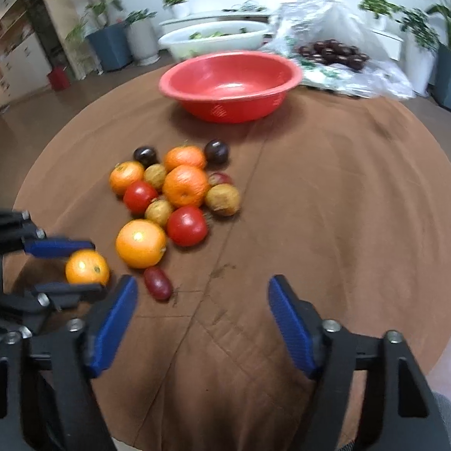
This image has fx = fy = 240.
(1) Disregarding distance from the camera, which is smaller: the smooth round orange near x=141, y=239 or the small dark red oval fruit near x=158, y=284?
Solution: The small dark red oval fruit.
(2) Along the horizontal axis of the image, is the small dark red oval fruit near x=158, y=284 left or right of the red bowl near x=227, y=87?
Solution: Left.
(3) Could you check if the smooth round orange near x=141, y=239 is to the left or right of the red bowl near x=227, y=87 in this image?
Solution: Left.
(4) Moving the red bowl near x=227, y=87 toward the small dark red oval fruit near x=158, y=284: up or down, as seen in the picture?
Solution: Down.
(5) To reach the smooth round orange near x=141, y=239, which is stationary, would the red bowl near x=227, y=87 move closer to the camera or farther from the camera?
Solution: Closer.
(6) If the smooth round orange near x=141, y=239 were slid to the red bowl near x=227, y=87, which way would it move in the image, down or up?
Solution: Up.
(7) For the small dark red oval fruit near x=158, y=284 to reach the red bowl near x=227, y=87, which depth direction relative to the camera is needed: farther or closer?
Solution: Farther.
